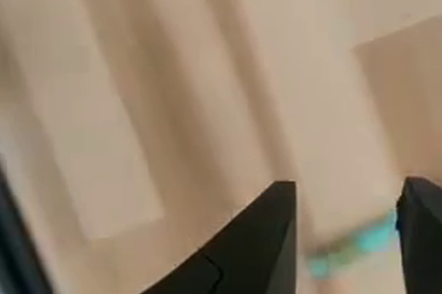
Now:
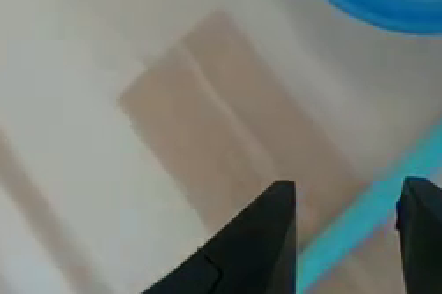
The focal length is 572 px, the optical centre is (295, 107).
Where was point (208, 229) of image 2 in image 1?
[387, 156]
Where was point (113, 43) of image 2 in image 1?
[366, 10]
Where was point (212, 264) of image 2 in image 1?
on the gripper
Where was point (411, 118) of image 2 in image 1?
out of view
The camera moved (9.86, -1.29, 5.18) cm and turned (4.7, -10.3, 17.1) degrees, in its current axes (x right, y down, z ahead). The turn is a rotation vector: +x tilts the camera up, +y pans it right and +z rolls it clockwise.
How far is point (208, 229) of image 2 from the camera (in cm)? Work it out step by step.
Same point in image 1: (387, 156)
Lens distortion: small
Corrected for the turn = (387, 156) rotated by (-4.7, 10.3, -17.1) degrees = (515, 160)
Disparity in x = 515 - 208 = 307 px
Pixels from centre = 515 - 295 = 220 px
Depth = (focal length * move right - pixels from centre * move ahead) / disparity = (572 * 9.86 - 220 * 5.18) / 307 = (5639.92 - 1139.6) / 307 = 4500.32 / 307 = 14.7 cm
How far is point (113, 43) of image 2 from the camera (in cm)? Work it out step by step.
Same point in image 1: (366, 10)
Lens distortion: small
Corrected for the turn = (366, 10) rotated by (-4.7, 10.3, -17.1) degrees = (445, 22)
Disparity in x = 445 - 113 = 332 px
Pixels from centre = 445 - 295 = 150 px
Depth = (focal length * move right - pixels from centre * move ahead) / disparity = (572 * 9.86 - 150 * 5.18) / 332 = (5639.92 - 777) / 332 = 4862.92 / 332 = 14.6 cm
